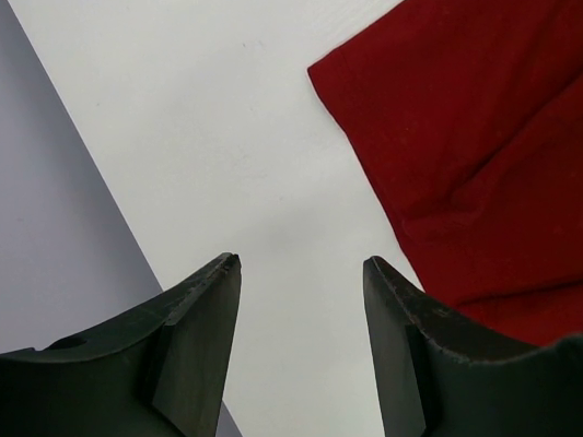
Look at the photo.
Quick one: point column 124, row 387 or point column 323, row 110, which is farther out from the camera? Return JSON.
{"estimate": "point column 323, row 110"}
how far is point column 120, row 274 from point column 91, row 91 in real life
Give it in mm. Return JSON.
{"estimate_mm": 157}
Between point column 403, row 375 and point column 323, row 110, what's the distance? Give it in mm. Return JSON.
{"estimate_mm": 206}
How much farther from the camera is point column 496, row 39 than point column 403, row 375? Give it in mm. Return JSON.
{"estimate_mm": 119}
Is point column 115, row 178 more than 200 mm from where the picture was taken? Return JSON.
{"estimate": true}
Please estimate how far point column 115, row 178 lies from point column 124, row 387. Give it in mm. Return JSON.
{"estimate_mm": 333}
Quick one: depth of point column 120, row 274? Give it in mm. Return JSON.
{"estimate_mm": 386}
